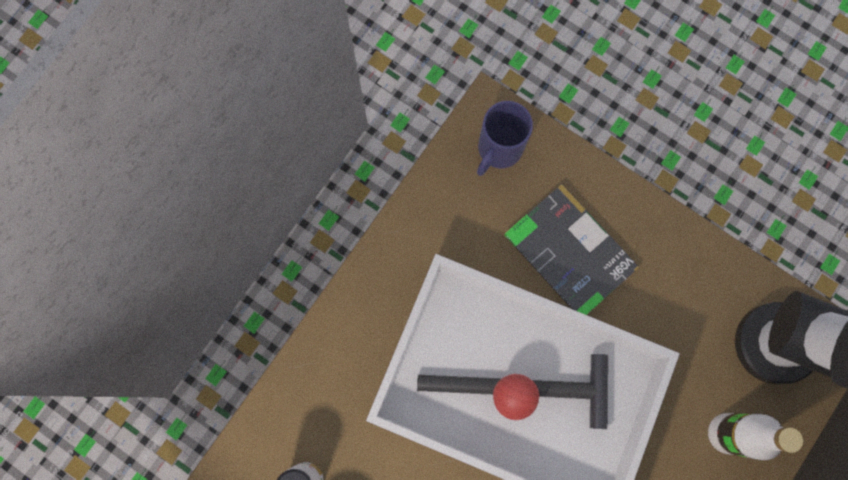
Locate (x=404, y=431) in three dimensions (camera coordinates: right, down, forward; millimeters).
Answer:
(-28, 272, 1273)

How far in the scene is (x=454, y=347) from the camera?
53.76 inches

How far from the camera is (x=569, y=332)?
1370mm

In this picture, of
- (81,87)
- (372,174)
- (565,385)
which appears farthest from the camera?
(372,174)

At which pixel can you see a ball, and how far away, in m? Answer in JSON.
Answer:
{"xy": [516, 397], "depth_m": 1.265}

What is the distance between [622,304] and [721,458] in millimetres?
270

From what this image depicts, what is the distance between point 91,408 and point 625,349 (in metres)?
1.406

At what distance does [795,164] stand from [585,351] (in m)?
1.228

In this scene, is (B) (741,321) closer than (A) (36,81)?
No

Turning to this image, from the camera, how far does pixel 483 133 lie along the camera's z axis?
1323mm

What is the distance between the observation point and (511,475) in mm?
1263

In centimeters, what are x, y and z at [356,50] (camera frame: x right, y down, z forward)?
(-17.7, -49.7, 235.0)

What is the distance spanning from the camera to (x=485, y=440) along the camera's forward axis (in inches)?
52.81

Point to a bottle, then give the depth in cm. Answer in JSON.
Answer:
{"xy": [752, 436], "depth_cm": 119.0}

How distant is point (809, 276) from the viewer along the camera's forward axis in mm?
2250

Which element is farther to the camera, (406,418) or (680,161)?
(680,161)

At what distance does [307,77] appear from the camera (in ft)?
5.458

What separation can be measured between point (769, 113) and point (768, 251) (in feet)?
1.193

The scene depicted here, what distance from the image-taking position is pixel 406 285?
1.385m
